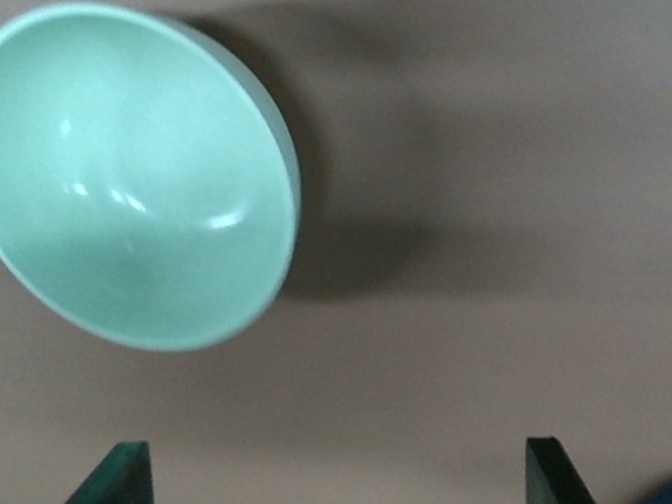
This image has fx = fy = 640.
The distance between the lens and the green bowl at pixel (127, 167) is 292 mm.
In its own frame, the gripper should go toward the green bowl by 105 mm to the left and 66 mm up.
